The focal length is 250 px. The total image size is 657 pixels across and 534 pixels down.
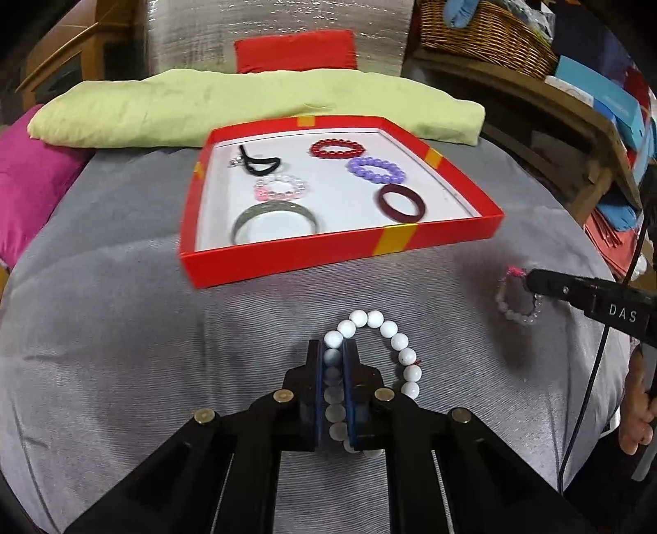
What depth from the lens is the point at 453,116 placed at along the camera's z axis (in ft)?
1.19

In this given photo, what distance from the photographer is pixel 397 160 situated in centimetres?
28.2

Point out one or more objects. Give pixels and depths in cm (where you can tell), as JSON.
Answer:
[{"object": "black hair tie", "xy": [258, 160]}, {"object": "red bead bracelet", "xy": [337, 148]}, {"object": "white bead bracelet", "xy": [400, 345]}, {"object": "red box lid", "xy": [287, 256], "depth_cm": 14.9}, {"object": "purple bead bracelet", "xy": [376, 169]}, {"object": "folded light green cloth", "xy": [246, 109], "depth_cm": 28.4}]

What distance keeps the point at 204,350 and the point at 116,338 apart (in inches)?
2.76

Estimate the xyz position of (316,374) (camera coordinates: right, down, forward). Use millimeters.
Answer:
(-4, 35, 92)

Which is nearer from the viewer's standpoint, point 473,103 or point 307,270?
point 307,270

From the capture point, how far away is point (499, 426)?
0.334 feet

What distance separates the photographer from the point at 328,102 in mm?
327

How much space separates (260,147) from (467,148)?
41.5cm

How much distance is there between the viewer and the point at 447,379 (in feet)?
0.40

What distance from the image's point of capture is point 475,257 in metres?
0.19

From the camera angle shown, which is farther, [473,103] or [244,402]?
[473,103]

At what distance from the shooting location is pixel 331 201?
0.21 m

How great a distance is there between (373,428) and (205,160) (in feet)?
0.93

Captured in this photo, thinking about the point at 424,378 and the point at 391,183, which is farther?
the point at 391,183

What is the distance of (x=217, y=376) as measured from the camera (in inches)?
4.55

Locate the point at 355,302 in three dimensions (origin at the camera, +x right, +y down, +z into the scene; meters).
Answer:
(0.017, 0.012, 0.151)

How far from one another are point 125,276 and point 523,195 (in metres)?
0.53
